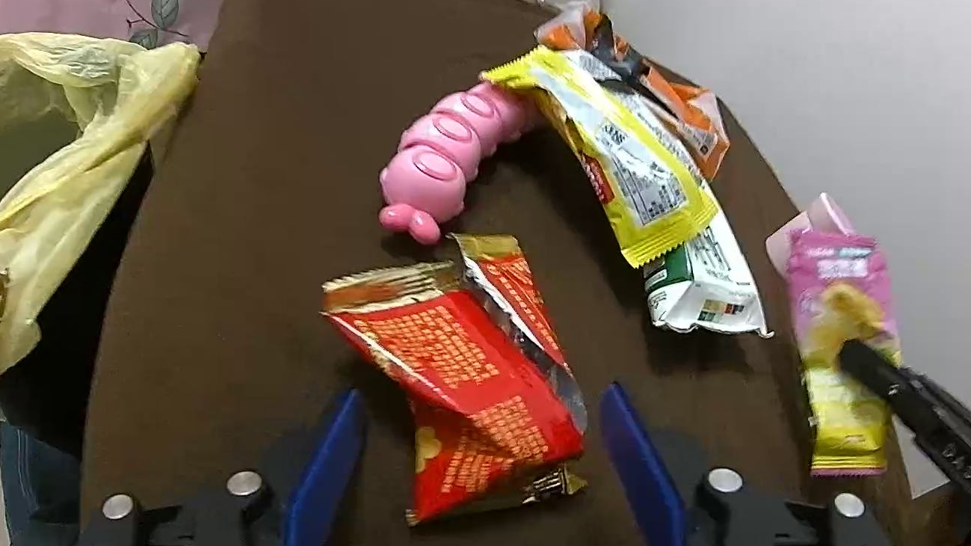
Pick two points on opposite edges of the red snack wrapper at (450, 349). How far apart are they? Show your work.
Actual size ≈ 7.3 cm
Endpoints: (415, 265), (514, 504)
Apparent size = √((514 − 415)² + (504 − 265)²) = 259 px
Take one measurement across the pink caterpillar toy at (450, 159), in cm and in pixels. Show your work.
Actual size ≈ 3.2 cm
Endpoints: (410, 126), (472, 178)
Apparent size = √((472 − 410)² + (178 − 126)²) = 81 px
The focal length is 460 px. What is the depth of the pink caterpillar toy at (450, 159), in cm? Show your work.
Distance from the camera = focal length × actual size ÷ apparent size = 460 × 3.2 ÷ 81 = 18.2 cm
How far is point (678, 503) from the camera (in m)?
0.070
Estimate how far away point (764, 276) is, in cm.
28.3
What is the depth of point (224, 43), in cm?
18.7
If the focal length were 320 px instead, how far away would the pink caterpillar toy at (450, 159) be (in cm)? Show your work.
Distance from the camera = focal length × actual size ÷ apparent size = 320 × 3.2 ÷ 81 = 12.6 cm
